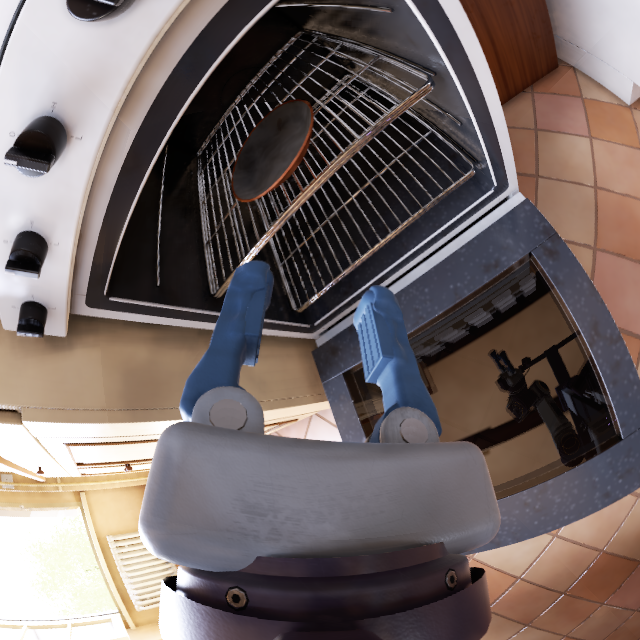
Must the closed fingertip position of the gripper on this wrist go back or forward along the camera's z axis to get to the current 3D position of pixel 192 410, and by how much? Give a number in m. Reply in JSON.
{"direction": "back", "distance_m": 0.060}

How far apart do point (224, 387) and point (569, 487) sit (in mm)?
473

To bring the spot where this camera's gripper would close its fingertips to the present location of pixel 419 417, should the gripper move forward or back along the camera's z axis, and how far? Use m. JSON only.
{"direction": "back", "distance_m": 0.047}

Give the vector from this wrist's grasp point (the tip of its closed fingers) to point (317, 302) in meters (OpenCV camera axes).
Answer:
(-0.004, -0.026, 0.472)

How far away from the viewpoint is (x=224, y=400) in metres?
0.064

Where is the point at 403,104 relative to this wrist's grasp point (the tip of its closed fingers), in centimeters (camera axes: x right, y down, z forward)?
(8.8, -21.2, 9.8)

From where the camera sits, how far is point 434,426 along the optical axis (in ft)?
0.244

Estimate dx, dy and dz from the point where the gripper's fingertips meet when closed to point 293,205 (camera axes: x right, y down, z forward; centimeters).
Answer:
(-2.9, -12.4, 18.7)

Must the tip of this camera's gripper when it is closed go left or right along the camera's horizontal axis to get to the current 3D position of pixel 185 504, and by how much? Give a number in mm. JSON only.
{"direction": "left", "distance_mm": 19}

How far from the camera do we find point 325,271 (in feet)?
1.932

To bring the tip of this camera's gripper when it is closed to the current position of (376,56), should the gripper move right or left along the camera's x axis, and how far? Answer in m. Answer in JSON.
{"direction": "right", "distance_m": 0.077}

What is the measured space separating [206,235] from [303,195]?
262 mm

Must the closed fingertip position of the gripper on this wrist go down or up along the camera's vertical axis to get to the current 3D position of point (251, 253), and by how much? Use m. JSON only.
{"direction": "up", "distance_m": 0.077}

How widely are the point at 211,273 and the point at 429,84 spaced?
1.352 feet

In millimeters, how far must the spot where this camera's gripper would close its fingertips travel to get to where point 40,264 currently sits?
234

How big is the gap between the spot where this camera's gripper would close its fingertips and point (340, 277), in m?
0.372

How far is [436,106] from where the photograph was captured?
0.291m

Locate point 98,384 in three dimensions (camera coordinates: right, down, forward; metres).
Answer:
(-0.313, 0.091, 0.303)

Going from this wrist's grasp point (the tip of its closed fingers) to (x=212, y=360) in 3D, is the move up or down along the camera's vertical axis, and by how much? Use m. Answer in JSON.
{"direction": "down", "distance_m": 0.022}

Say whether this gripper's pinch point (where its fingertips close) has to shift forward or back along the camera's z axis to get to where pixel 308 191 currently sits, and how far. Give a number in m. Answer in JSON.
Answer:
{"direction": "forward", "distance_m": 0.174}
